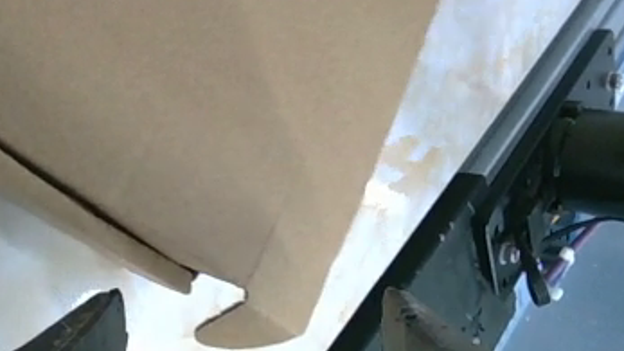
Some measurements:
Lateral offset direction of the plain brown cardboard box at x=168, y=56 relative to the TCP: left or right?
left
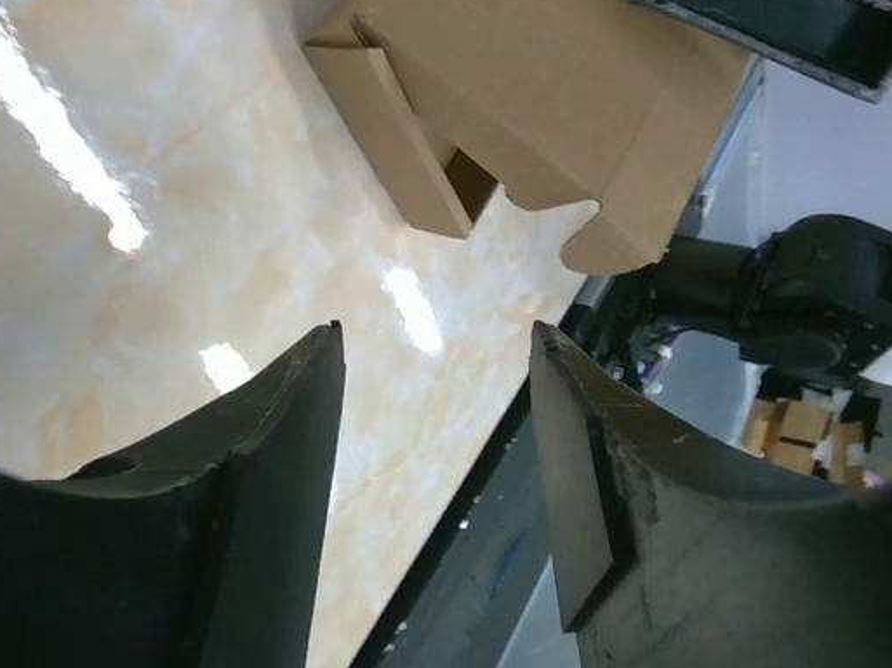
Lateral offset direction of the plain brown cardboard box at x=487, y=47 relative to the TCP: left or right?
right
